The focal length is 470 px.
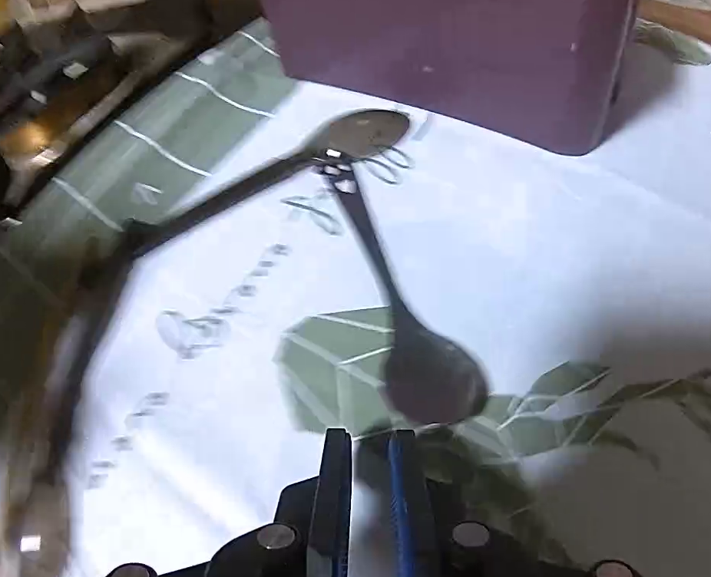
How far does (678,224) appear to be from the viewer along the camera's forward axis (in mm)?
157

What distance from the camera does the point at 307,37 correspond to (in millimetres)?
218

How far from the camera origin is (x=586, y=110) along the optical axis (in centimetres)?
16.3

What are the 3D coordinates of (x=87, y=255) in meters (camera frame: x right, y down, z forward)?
(-0.128, -0.018, 0.199)

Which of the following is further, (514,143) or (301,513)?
(514,143)

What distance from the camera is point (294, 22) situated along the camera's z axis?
21.3cm

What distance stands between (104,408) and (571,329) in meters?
0.167

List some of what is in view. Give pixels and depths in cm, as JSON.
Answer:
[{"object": "dark metal spoon", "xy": [413, 340], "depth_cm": 15.0}]

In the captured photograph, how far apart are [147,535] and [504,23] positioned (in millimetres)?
218

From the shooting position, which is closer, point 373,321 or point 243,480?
point 243,480

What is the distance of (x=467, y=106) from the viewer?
0.196 meters

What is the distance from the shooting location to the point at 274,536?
75 millimetres

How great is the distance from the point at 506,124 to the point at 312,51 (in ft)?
0.349

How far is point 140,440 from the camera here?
145 millimetres

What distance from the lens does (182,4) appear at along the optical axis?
10.66 inches

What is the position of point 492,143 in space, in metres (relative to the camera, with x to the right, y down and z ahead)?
(0.060, -0.065, 0.195)

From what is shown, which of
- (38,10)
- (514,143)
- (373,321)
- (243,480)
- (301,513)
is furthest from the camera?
(38,10)

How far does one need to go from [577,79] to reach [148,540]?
0.724 ft
